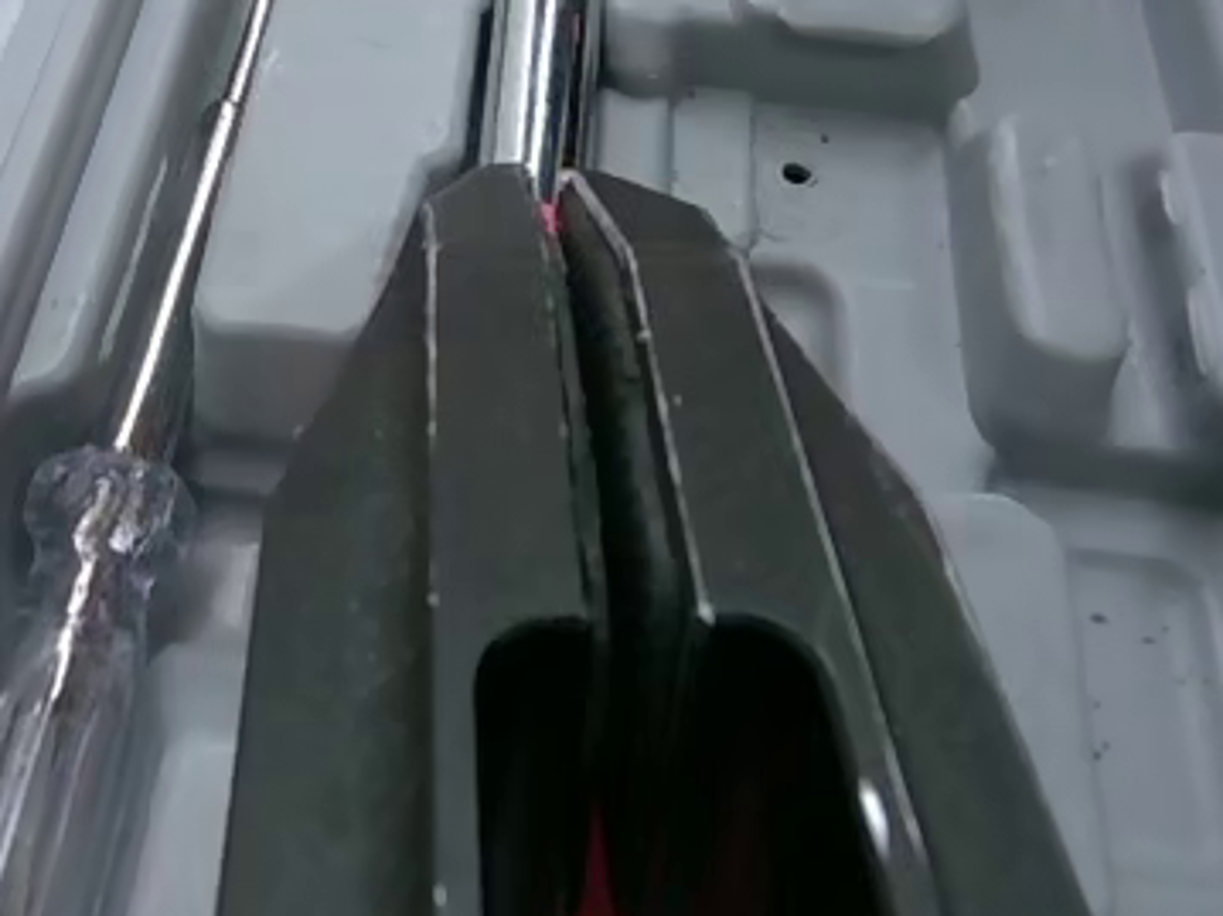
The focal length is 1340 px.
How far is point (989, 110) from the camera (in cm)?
13.2
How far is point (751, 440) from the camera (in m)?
0.066
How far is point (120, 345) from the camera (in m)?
0.109
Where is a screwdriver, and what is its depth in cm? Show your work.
Pixel: (5, 897)
Opposite edges: (23, 510), (177, 555)
Size in the image = √((177 − 23)² + (555 − 510)²) = 160 px
True size ≈ 1.2 cm
Distance from the camera = focal length × true size ÷ size in the image = 1340 × 1.2 ÷ 160 = 10.1 cm
